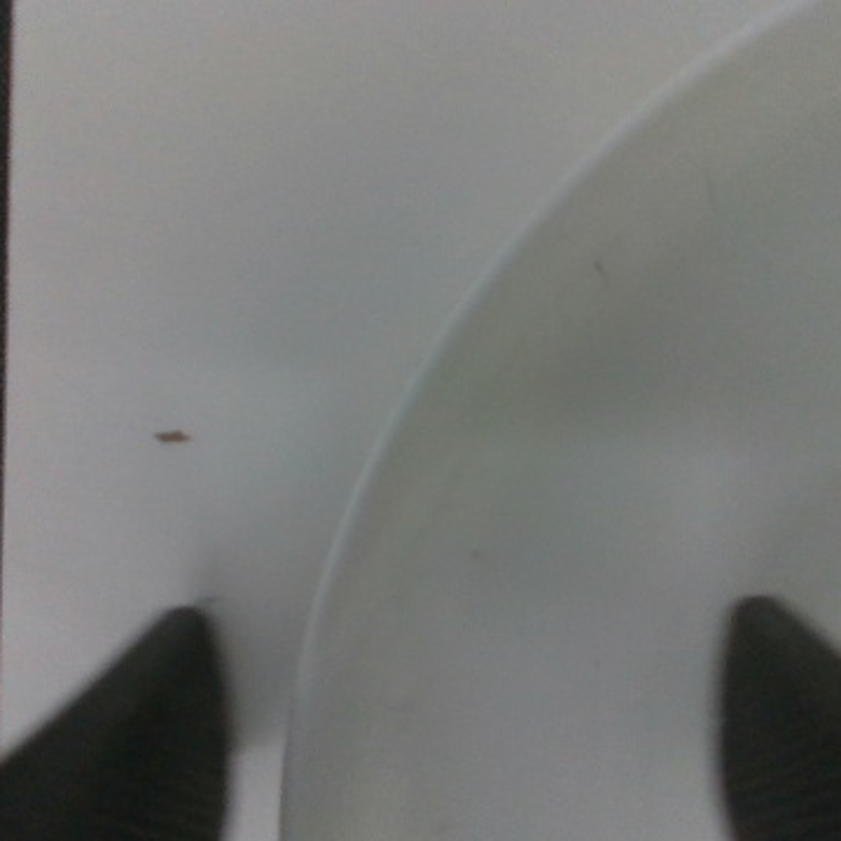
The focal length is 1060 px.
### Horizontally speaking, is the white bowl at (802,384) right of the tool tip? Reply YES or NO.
YES

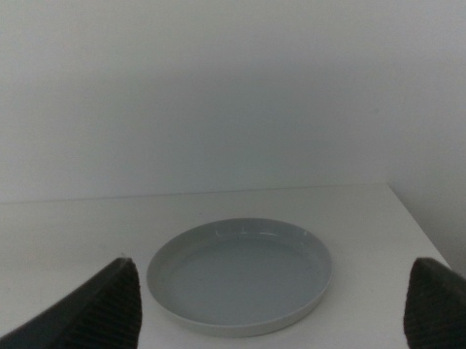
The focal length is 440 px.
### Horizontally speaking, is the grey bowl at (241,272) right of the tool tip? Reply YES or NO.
NO

